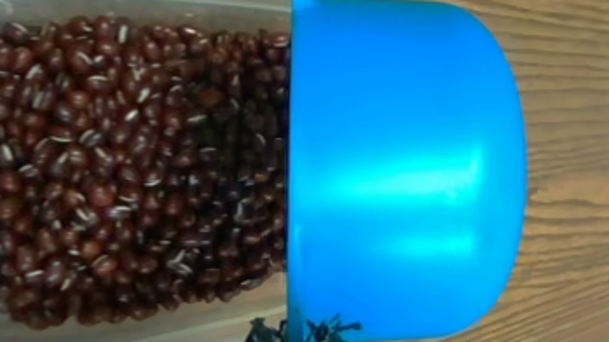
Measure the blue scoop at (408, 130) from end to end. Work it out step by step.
True size ≈ 6.7 cm
Edges: (404, 338), (411, 0)
Size in pixels = √((411 - 404)² + (338 - 0)²) = 338 px
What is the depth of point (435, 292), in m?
0.099
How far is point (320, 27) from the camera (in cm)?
10.6
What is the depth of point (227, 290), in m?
0.186
